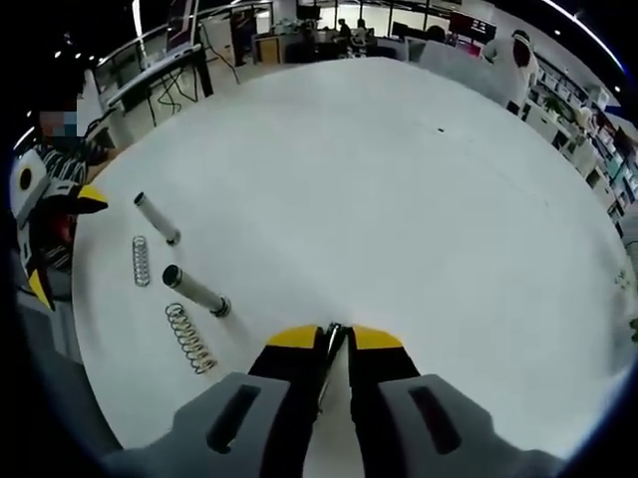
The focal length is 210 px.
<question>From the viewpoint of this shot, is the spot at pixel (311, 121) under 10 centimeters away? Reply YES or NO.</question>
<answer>NO.</answer>
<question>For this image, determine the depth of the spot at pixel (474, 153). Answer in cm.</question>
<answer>24.5 centimeters.</answer>
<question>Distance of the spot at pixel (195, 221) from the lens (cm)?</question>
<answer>17.1 centimeters.</answer>
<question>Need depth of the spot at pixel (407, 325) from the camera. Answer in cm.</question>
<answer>12.3 centimeters.</answer>
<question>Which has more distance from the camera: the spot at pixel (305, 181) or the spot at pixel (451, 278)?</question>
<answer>The spot at pixel (305, 181).</answer>
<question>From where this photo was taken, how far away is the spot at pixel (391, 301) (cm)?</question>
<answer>13.3 centimeters.</answer>
